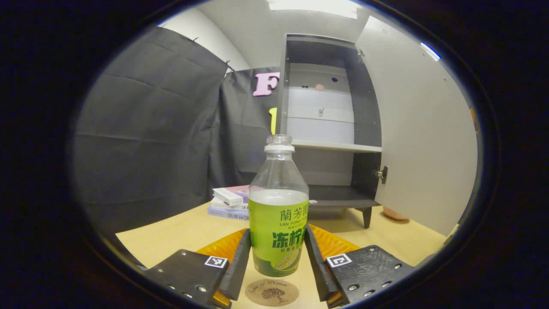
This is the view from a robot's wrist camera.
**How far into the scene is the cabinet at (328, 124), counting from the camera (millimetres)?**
About 669mm.

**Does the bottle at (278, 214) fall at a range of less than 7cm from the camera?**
No.

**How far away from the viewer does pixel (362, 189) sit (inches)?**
About 19.6in.

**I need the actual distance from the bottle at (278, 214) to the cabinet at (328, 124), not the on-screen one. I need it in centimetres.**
About 67.5cm.

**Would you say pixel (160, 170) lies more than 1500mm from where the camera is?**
No.

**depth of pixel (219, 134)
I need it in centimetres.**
About 112.0cm.

